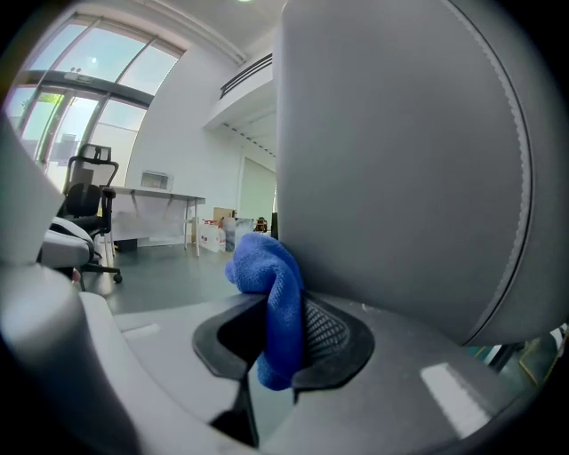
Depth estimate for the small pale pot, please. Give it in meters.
No small pale pot in this image
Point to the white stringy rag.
No white stringy rag in view
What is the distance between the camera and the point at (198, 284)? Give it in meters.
0.84
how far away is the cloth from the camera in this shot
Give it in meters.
0.09
